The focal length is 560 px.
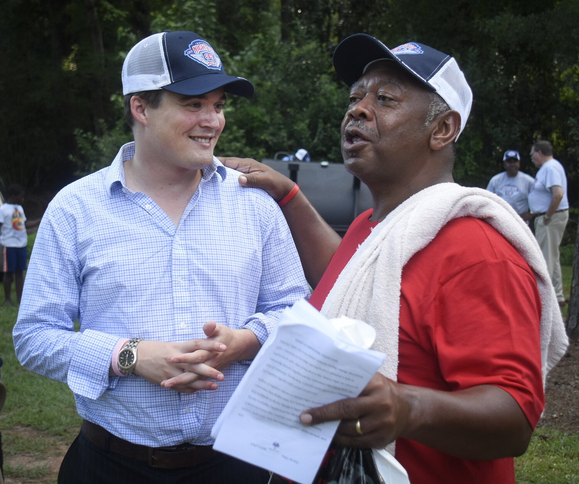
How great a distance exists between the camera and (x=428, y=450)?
143cm

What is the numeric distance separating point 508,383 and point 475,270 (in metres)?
0.27

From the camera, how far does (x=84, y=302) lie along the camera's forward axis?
1977 millimetres

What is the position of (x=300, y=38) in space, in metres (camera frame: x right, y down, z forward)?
(0.22, -4.31, 11.91)

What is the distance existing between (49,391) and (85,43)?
17.4 metres

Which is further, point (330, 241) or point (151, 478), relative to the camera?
point (330, 241)

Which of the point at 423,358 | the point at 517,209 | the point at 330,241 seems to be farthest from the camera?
the point at 517,209

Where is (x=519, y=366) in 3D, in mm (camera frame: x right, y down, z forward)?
(516, 281, 1262)

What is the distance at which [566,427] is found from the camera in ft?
13.8

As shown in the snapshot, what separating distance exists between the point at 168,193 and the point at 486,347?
1.30 metres

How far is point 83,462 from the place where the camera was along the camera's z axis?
199 centimetres

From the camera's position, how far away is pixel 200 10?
31.9ft

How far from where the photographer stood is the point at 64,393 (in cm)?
532

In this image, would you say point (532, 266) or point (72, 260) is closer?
point (532, 266)

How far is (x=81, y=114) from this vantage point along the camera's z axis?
70.5 ft

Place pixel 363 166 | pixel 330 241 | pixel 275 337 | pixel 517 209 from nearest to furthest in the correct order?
pixel 275 337
pixel 363 166
pixel 330 241
pixel 517 209

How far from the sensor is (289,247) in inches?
86.3

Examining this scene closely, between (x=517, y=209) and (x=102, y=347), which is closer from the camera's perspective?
(x=102, y=347)

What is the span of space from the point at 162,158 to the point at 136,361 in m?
0.74

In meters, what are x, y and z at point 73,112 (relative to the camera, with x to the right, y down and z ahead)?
(-8.22, -4.92, 21.39)

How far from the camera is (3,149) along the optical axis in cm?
2117

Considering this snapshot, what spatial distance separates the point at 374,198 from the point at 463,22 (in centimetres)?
1355

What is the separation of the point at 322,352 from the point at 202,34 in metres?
9.53
